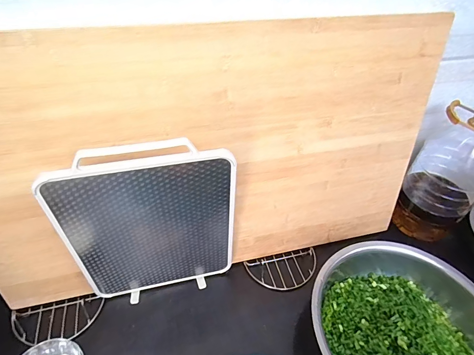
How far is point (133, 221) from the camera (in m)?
0.539
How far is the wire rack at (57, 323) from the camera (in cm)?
60.1
